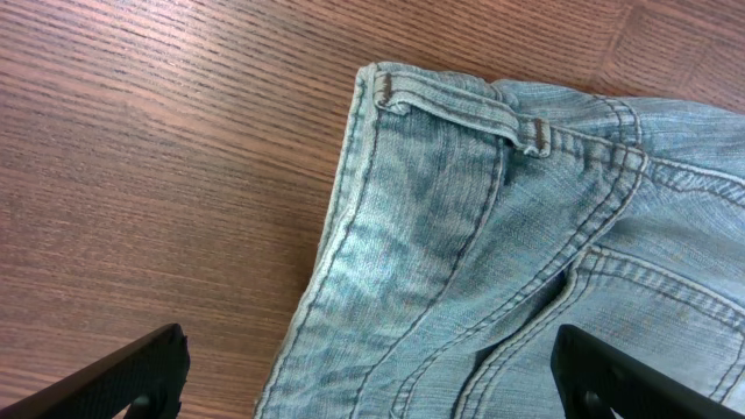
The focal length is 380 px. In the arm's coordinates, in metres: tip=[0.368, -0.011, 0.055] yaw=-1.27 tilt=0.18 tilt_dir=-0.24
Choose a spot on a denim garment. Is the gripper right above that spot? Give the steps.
Denim garment: pixel (537, 208)
Spot straight below the gripper: (361, 272)
Error right in the picture: about 0.063 m
Error up in the picture: about 0.021 m
Picture right, in the arm's axes = (cos(yaw), sin(yaw)) = (cos(-1.27), sin(-1.27)) = (0.296, -0.955)
Picture up, in the arm's axes = (-sin(yaw), cos(yaw)) = (0.955, 0.296)
Move = error right * picture right + error up * picture up = 0.063 * (0.296, -0.955) + 0.021 * (0.955, 0.296) = (0.039, -0.054) m
Goal = tip + move = (0.368, -0.011) + (0.039, -0.054) = (0.407, -0.065) m
Distance to move = sqrt(0.039^2 + (-0.054)^2) = 0.067 m
Lined up (within 0.02 m)? 0.067 >= 0.02, so no
